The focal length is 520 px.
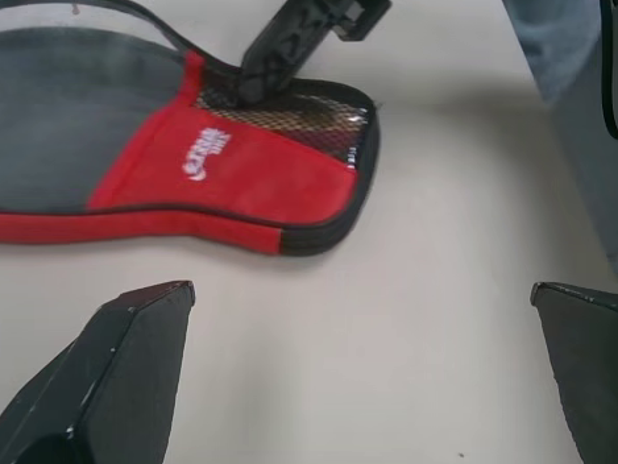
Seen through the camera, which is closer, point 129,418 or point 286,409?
point 129,418

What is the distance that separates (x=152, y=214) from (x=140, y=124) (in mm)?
63

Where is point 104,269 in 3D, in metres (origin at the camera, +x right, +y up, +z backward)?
(-0.087, -0.016, -0.222)

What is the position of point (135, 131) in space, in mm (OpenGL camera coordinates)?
(-87, 50, -263)

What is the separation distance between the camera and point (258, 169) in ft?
0.798

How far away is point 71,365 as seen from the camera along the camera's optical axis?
0.066 m

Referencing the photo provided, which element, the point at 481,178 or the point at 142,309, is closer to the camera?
the point at 142,309

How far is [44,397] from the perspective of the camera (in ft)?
0.204

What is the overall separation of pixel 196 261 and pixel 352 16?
141mm

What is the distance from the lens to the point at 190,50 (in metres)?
0.288

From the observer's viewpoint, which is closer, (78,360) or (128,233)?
(78,360)

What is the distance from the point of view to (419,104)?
1.022 ft

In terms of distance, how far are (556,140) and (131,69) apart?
0.246m

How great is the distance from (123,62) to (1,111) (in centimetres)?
6.7

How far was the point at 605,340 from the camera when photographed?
0.254 ft

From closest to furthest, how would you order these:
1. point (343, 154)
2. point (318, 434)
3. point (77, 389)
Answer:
point (77, 389) < point (318, 434) < point (343, 154)

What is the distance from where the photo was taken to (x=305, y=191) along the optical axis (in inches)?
9.26

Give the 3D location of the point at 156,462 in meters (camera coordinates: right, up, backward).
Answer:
(-0.023, -0.035, -0.078)

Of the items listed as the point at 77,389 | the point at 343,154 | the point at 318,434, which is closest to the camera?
the point at 77,389

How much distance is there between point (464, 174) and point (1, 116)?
9.38 inches

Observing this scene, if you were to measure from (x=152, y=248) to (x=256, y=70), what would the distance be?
0.104 meters

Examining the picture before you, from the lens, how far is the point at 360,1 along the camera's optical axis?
0.253 metres

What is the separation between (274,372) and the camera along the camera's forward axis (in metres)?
0.198
